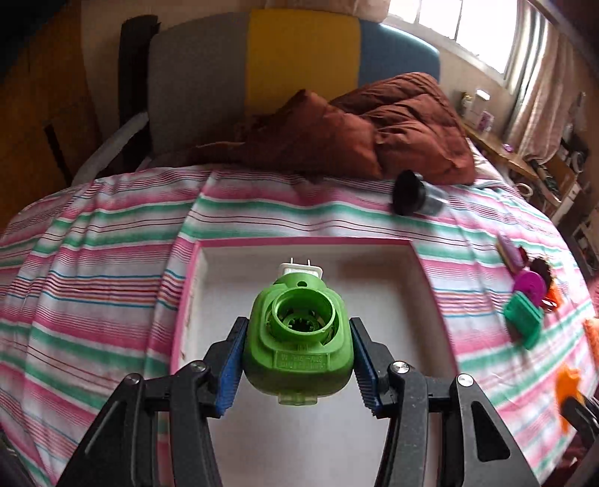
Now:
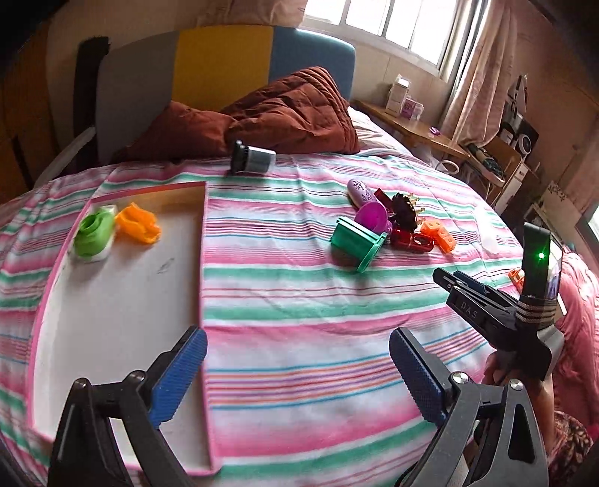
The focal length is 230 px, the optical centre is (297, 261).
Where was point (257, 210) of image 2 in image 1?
[445, 275]
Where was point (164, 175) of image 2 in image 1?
[300, 198]
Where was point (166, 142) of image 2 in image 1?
[300, 149]
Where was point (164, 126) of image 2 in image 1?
[302, 127]
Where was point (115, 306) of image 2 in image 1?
[320, 444]
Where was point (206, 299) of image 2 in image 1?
hidden
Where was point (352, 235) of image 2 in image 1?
[526, 313]
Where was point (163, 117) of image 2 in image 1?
[300, 112]
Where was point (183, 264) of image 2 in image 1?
hidden
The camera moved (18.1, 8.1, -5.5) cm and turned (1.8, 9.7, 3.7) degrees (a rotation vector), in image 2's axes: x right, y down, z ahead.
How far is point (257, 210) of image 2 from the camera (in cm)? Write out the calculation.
In image 1: (445, 275)
Lens distortion: too large to triangulate
Depth by eye ≈ 29.7 cm
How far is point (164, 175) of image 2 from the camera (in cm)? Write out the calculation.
In image 1: (300, 198)
Lens distortion: too large to triangulate
Depth by eye ≈ 32.4 cm
